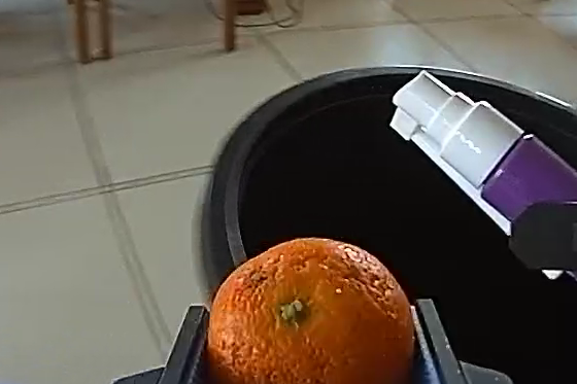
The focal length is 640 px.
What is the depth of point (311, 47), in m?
2.025
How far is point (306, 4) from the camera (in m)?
2.301
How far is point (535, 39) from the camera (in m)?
2.396
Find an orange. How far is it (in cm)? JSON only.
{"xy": [311, 336], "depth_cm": 10.3}
